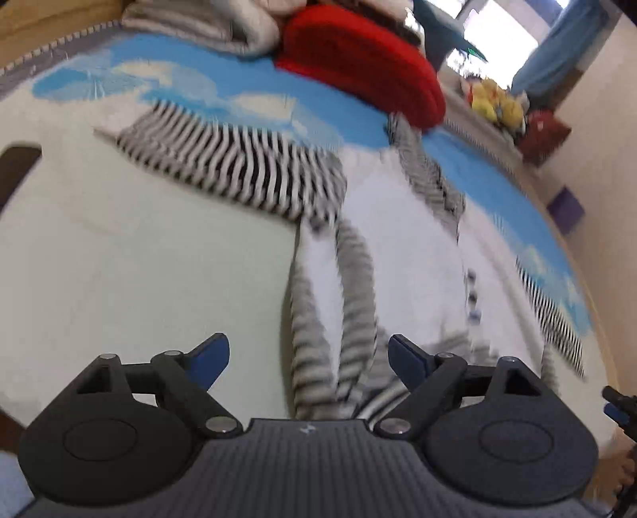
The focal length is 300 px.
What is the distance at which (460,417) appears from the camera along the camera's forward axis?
5.8 cm

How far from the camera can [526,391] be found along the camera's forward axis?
0.070 m

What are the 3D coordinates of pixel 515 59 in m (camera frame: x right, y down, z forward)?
(1.588, -1.618, 1.446)

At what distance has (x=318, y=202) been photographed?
0.389 meters

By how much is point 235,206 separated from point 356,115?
1.794ft

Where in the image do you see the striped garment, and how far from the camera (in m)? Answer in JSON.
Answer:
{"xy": [398, 255], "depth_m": 0.415}

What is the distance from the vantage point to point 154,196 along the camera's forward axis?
306 mm

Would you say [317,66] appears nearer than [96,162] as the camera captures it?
No

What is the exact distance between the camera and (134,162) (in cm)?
32.0

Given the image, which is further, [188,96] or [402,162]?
[402,162]

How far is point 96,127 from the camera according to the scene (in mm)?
323

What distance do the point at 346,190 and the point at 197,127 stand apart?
247mm

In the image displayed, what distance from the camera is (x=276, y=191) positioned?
1.199 feet

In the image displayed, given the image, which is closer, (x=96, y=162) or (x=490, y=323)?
(x=96, y=162)

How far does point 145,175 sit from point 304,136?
12.54 inches

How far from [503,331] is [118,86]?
84.4cm

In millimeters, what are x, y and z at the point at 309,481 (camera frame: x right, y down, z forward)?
(0, 39, 44)

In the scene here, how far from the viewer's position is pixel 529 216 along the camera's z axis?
39.39 inches
